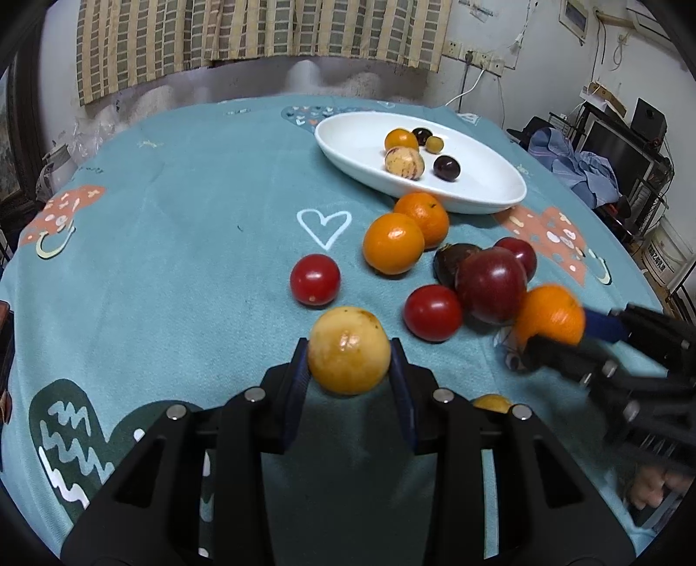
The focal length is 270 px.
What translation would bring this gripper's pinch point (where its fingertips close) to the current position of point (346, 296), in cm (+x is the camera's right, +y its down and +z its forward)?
(-0.1, -2.3, 2.9)

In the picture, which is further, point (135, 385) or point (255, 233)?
point (255, 233)

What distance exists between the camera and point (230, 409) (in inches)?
2.69

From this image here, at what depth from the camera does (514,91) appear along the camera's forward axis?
35.04 inches

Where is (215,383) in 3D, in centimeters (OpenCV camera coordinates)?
(-6.6, 5.3, 11.4)

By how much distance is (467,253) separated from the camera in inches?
6.49

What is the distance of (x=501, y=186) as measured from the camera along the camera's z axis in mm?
278

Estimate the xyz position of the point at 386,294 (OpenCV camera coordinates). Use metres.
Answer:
(0.024, 0.011, 0.163)

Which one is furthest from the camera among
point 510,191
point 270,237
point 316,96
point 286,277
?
point 316,96

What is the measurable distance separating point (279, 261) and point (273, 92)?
985 millimetres

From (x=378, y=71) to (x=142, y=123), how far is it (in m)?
0.873

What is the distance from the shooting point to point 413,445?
0.066m

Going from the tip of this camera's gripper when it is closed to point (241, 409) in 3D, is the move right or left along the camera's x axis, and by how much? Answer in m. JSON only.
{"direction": "left", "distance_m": 0.032}

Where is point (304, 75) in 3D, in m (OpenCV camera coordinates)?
(-0.164, -0.761, 0.797)

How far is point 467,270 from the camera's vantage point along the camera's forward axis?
0.131m

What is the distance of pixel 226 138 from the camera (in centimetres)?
30.5

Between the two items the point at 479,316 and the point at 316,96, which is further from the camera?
the point at 316,96

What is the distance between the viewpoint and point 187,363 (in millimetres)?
117

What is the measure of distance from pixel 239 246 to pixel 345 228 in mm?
79

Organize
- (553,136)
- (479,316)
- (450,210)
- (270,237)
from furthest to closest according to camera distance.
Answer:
1. (553,136)
2. (450,210)
3. (270,237)
4. (479,316)

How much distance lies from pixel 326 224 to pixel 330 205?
0.027 metres

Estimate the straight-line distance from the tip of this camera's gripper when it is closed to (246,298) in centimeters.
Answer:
6.6

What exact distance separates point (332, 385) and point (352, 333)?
2.3 cm

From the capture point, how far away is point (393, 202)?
0.236m

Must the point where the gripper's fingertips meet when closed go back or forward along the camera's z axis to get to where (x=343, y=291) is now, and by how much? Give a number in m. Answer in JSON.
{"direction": "forward", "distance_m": 0.031}

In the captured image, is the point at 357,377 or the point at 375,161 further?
the point at 375,161
